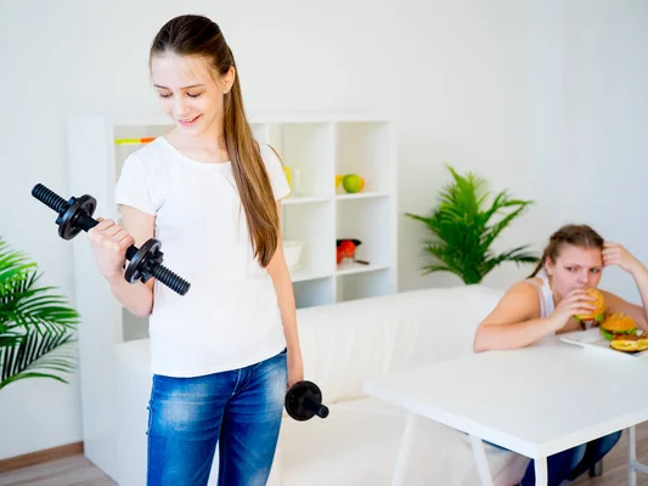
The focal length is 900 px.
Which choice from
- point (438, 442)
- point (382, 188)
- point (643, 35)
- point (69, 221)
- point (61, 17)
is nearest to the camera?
point (69, 221)

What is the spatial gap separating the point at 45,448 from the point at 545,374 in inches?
87.8

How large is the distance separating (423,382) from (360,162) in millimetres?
2066

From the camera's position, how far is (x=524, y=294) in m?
3.05

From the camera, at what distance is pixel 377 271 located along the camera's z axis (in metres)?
4.39

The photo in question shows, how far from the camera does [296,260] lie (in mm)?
4069

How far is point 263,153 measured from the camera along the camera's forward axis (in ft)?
6.19

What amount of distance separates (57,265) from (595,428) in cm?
236

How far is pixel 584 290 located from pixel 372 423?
0.89 m

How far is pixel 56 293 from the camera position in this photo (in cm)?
369

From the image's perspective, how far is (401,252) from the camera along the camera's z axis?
4853 millimetres

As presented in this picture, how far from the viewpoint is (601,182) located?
541 cm

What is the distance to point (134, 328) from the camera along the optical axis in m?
3.85

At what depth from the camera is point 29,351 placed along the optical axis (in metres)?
3.38

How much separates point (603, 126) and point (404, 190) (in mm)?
1419

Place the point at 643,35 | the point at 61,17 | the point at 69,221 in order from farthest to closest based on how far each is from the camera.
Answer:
the point at 643,35 → the point at 61,17 → the point at 69,221

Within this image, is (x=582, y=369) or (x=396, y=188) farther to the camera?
(x=396, y=188)

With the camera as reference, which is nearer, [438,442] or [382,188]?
[438,442]

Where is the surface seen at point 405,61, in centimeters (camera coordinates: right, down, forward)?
(43, -96, 474)

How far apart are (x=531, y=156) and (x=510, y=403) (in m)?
3.44

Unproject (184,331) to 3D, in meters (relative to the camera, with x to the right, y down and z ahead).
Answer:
(-0.27, 0.17, 1.71)

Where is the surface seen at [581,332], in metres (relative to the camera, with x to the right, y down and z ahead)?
(0.86, 0.30, 3.01)

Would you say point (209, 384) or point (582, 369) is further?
point (582, 369)
